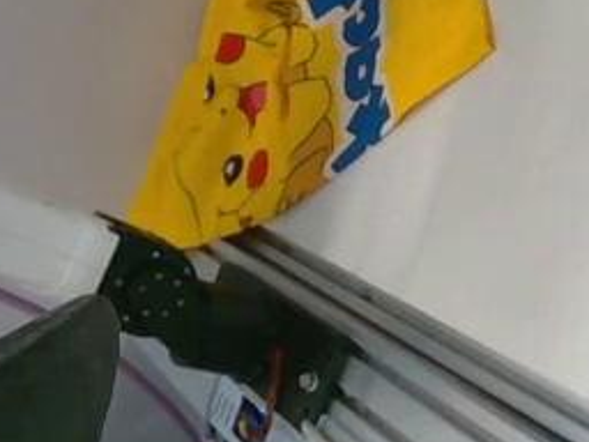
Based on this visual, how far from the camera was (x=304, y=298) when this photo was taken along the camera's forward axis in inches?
25.46

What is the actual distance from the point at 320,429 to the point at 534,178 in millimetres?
221

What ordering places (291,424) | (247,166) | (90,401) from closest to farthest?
(90,401) → (291,424) → (247,166)

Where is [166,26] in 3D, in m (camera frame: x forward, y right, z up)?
(0.903, -0.124, 0.192)

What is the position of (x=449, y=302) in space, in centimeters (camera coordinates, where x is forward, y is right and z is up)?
(52.1, 9.1, -4.7)

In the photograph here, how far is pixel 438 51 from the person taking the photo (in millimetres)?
590

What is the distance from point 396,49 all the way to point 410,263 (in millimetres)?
164

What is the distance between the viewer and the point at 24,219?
55.6 cm

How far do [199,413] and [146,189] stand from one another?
10.44 inches

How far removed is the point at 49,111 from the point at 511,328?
1.810ft

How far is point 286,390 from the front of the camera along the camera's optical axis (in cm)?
62.8

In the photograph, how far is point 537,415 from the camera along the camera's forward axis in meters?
0.443

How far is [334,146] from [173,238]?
0.760ft

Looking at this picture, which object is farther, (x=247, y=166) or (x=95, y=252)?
(x=247, y=166)

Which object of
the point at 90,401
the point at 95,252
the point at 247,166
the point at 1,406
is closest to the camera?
the point at 1,406

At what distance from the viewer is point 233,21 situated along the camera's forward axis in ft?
2.582

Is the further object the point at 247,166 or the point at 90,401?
the point at 247,166

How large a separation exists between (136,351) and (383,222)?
13.92 inches

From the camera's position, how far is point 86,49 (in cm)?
87.6

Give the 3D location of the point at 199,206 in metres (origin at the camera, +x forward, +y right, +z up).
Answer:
(0.818, -0.083, 0.014)

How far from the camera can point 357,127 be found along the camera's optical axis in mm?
652

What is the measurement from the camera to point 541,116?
0.493m
